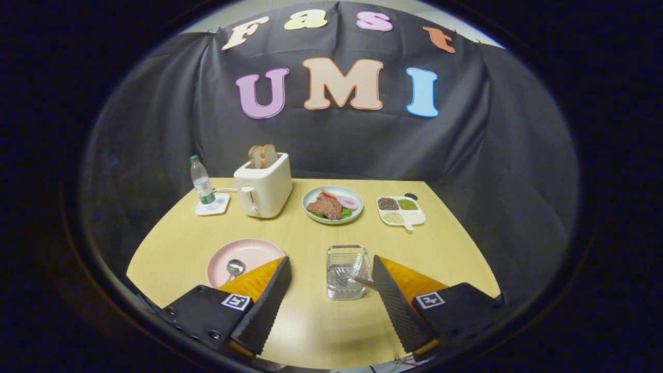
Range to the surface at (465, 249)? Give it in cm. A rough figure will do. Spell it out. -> Thirty-nine centimetres
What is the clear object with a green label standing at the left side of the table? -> A plastic bottle
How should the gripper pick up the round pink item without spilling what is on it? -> Grip it gently by the rim and keep it level so the spoon doesn't slide off.
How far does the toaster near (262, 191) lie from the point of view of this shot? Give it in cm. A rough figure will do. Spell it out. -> Forty-six centimetres
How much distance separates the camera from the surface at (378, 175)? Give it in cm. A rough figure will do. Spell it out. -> Eighty-six centimetres
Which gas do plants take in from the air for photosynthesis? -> Carbon dioxide
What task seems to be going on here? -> The gripper seems to be set up for preparing or serving a meal at the table.
